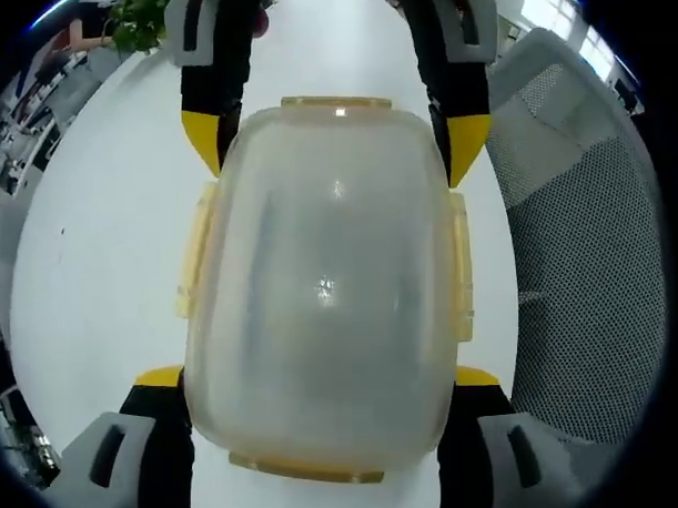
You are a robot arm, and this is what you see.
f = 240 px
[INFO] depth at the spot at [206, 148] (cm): 9.7
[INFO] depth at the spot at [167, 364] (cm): 13.5
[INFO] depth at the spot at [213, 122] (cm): 8.5
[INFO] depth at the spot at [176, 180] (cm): 18.4
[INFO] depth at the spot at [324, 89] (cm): 21.5
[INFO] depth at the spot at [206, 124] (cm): 8.6
